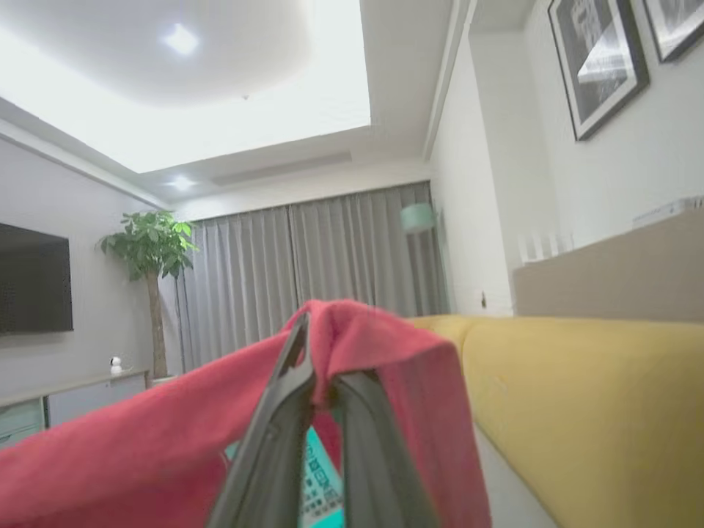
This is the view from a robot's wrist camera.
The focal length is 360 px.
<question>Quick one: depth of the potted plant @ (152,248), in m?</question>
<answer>The depth is 3.299 m.</answer>
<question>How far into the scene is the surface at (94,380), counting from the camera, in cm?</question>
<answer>Its depth is about 229.2 cm.</answer>
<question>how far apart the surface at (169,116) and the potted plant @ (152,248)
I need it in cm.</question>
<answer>121.9 cm</answer>
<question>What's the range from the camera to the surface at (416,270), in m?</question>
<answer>The camera is 3.851 m from the surface at (416,270).</answer>
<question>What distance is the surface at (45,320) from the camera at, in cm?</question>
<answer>The depth is 226.5 cm.</answer>
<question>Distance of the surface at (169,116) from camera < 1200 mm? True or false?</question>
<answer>false</answer>
